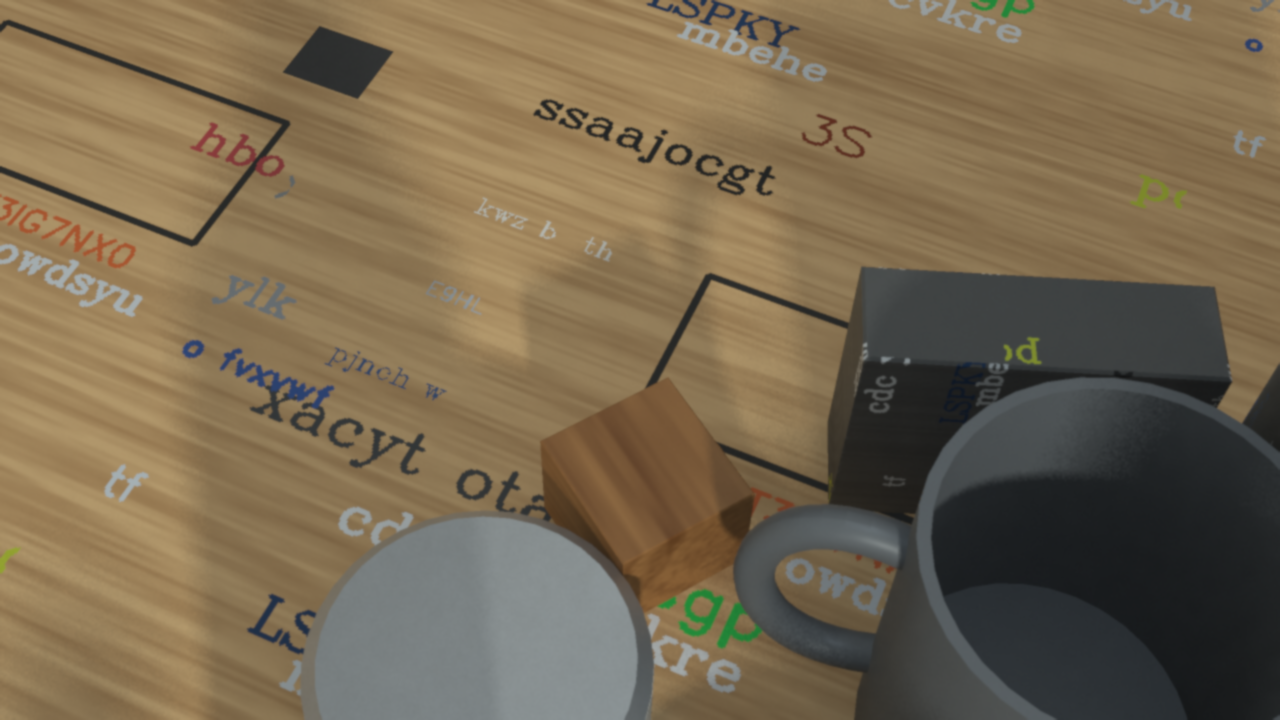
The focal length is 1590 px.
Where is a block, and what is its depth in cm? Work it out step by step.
Location: (648, 492)
Endpoints: (588, 418), (706, 578)
Apparent size = sqrt((706 - 588)^2 + (578 - 418)^2) = 199 px
Real size ≈ 5.4 cm
Distance = focal length * real size / apparent size = 1590 * 5.4 / 199 = 43.1 cm
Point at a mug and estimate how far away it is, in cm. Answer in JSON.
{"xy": [1059, 567], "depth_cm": 41.9}
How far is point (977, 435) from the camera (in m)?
0.346
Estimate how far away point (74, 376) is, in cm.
46.6
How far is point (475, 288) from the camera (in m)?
0.487
